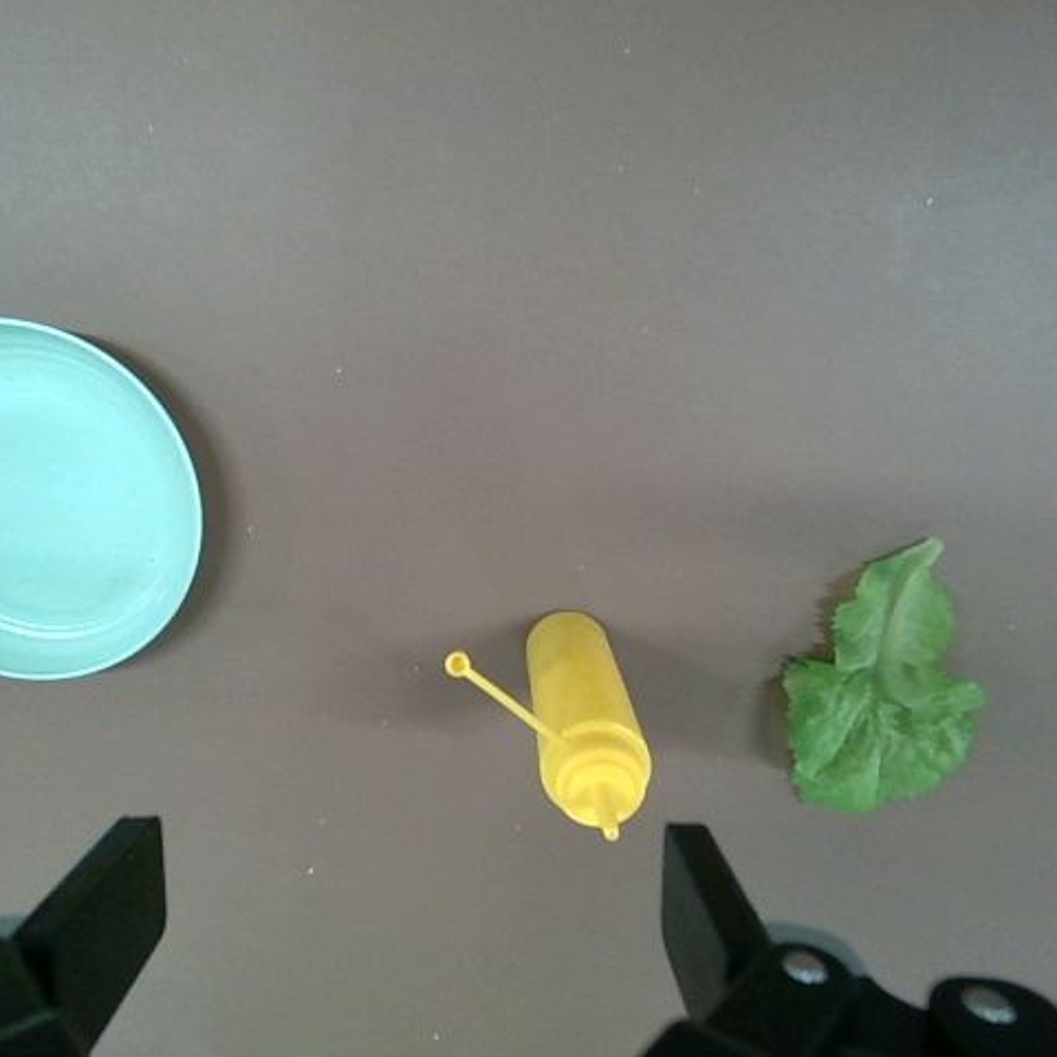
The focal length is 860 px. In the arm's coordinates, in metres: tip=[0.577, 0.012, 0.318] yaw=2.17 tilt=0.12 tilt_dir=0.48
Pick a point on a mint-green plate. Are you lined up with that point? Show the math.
Mint-green plate: pixel (16, 500)
Spot straight below the gripper: (459, 506)
Offset right in the picture ≈ -0.249 m
Offset up in the picture ≈ 0.006 m
Picture right, in the arm's axes = (cos(yaw), sin(yaw)) = (cos(2.17), sin(2.17)) = (-0.564, 0.826)
Picture up, in the arm's axes = (-sin(yaw), cos(yaw)) = (-0.826, -0.564)
Move = offset right · picture right + offset up · picture up = -0.249 · (-0.564, 0.826) + 0.006 · (-0.826, -0.564) = (0.135, -0.209) m
New position = tip + move = (0.577, 0.012) + (0.135, -0.209) = (0.712, -0.197) m
Distance to move = √(0.135² + (-0.209)²) = 0.249 m
Lined up (within 0.02 m)? 0.249 ≥ 0.02, so no
